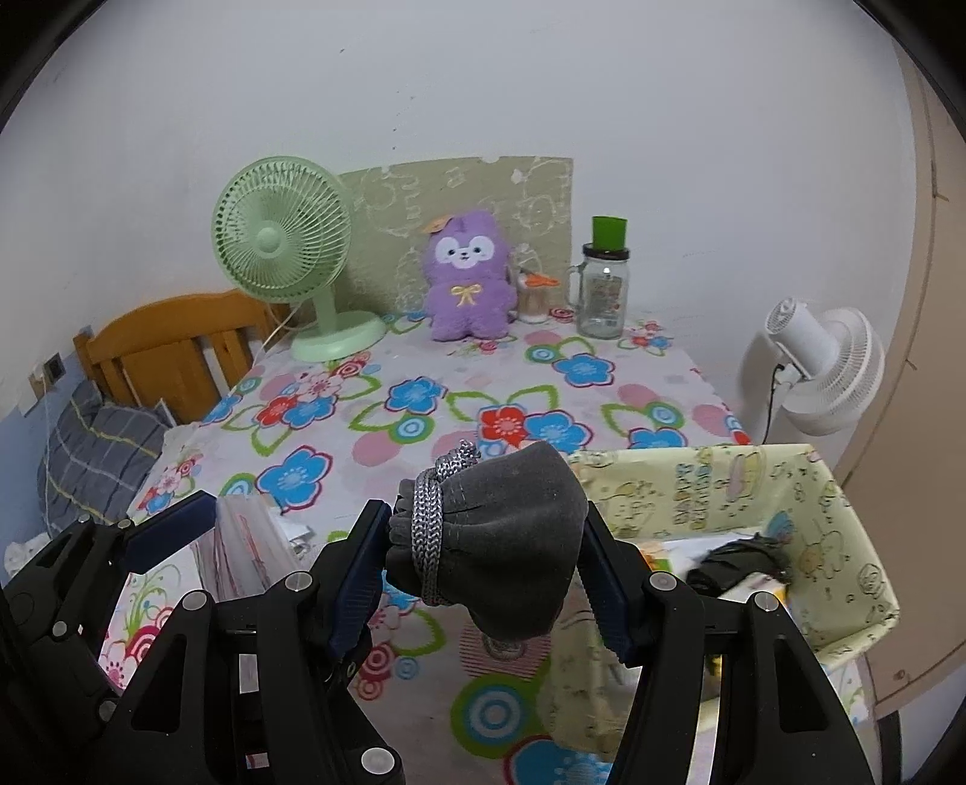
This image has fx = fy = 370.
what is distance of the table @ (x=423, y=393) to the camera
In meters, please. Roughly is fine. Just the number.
0.45
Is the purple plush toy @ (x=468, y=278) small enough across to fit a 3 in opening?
no
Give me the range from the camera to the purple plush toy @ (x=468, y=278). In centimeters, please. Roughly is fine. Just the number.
53
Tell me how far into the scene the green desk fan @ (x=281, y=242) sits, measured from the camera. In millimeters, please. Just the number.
395
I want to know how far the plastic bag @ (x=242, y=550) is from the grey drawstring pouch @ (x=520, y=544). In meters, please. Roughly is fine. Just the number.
0.12
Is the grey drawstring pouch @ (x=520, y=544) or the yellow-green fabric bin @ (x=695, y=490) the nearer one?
grey drawstring pouch
